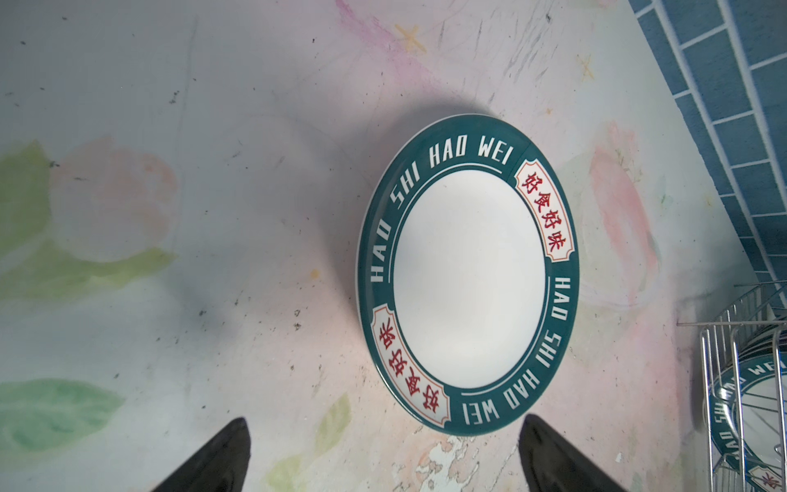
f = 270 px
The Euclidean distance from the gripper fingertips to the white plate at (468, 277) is 4.8 in.
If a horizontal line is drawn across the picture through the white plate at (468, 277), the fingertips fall below it.
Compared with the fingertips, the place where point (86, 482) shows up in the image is lower.
